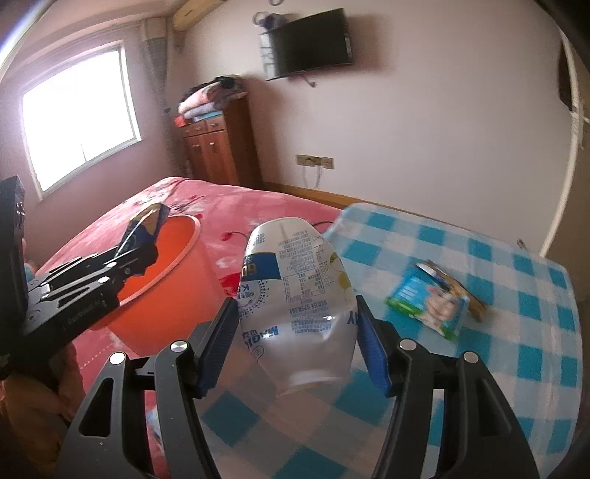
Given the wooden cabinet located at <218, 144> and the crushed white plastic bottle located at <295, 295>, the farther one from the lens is the wooden cabinet.
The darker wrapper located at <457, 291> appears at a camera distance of 0.26 meters.
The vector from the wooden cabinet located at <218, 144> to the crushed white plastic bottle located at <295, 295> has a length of 2.13 meters.
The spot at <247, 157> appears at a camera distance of 2.00 meters.
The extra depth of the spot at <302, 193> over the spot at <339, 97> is 0.70 meters.
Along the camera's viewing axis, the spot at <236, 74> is 1.63 meters out.
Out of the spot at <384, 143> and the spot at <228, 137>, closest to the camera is the spot at <384, 143>.
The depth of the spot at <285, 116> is 1.63 meters.
